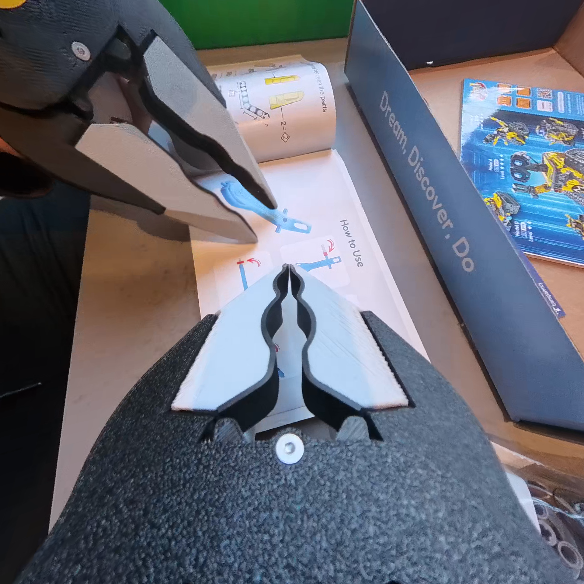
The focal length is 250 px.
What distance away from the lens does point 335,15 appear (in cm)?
25.4

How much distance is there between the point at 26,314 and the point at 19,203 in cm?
12.8

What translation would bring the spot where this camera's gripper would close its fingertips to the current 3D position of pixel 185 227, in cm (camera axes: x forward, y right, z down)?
(3.9, -8.3, -3.7)

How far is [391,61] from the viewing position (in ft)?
0.551

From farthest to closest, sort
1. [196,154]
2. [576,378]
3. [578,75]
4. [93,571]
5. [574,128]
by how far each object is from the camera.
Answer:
[578,75] → [574,128] → [196,154] → [576,378] → [93,571]

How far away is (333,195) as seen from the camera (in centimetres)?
19.6

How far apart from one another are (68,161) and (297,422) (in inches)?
6.62

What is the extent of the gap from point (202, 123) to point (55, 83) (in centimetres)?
5.8

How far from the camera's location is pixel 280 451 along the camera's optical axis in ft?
0.171

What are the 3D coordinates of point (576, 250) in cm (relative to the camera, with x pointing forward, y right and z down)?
(17.0, 19.7, -2.9)

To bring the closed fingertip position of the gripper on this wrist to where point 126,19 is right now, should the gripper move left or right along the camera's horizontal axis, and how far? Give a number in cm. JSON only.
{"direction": "left", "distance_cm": 7.3}

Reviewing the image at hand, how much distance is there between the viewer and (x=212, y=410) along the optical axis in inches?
2.47

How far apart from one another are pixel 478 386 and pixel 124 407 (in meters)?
0.178

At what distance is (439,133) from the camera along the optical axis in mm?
142

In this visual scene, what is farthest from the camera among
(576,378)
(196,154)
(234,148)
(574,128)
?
(574,128)

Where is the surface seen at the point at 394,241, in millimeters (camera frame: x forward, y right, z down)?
(182, 76, -37)

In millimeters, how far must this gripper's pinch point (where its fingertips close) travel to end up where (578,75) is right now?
349

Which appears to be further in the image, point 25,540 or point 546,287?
point 25,540

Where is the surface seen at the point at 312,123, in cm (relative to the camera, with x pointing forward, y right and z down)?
(18.6, 1.6, -12.8)

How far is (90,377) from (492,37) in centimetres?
44.5

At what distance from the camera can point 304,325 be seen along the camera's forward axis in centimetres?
10.6

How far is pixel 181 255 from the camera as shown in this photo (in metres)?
0.184

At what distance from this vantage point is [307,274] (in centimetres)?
12.3

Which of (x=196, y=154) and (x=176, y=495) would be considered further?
(x=196, y=154)

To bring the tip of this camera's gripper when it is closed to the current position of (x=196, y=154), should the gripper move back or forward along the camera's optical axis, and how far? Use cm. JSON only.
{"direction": "forward", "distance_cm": 1.9}

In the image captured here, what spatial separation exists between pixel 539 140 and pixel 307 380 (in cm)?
28.8
